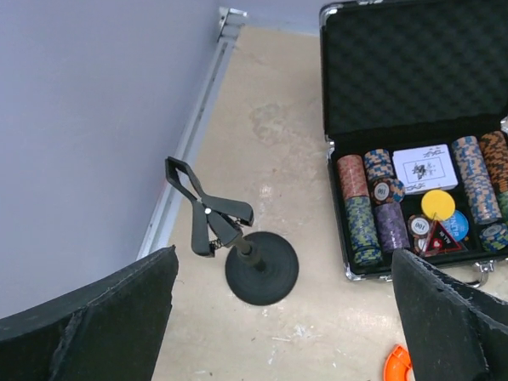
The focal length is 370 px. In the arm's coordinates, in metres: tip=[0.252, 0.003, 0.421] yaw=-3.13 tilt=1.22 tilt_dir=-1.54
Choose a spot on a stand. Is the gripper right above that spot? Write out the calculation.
Stand: pixel (272, 269)
Going straight down, the gripper lands at: (304, 315)
Gap right in the picture ≈ -0.046 m
Gap up in the picture ≈ 0.064 m
Picture right, in the arm's axes = (cos(yaw), sin(yaw)) = (cos(-3.13), sin(-3.13)) = (-1.000, -0.012)
Picture up, in the arm's axes = (-sin(yaw), cos(yaw)) = (0.012, -1.000)
Move = gap right * picture right + gap up * picture up = -0.046 * (-1.000, -0.012) + 0.064 * (0.012, -1.000) = (0.047, -0.063) m
New position = tip + move = (0.252, 0.003) + (0.047, -0.063) = (0.299, -0.060) m
Length of the move = sqrt(0.047^2 + (-0.063)^2) = 0.079 m
Lined up (within 0.02 m)? 0.079 >= 0.02, so no
